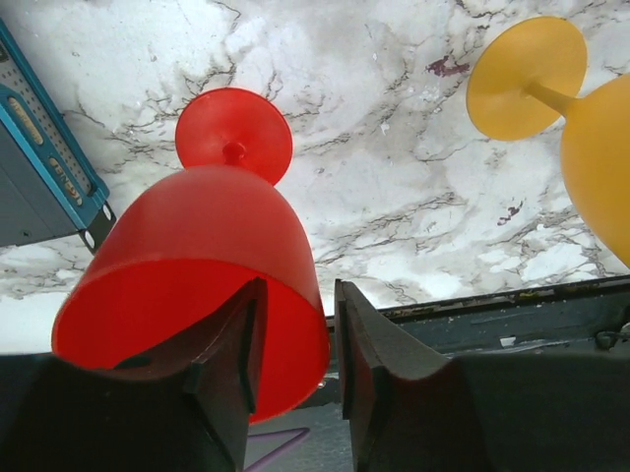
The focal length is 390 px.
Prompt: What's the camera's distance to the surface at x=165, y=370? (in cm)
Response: 6.7 cm

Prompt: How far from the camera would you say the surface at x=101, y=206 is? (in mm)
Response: 251 mm

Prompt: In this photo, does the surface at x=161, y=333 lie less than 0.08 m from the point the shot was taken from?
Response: nope

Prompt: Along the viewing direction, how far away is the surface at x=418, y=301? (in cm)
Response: 35.8 cm

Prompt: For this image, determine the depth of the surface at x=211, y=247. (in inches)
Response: 3.9 in

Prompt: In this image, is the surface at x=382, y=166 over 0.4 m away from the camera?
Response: nope

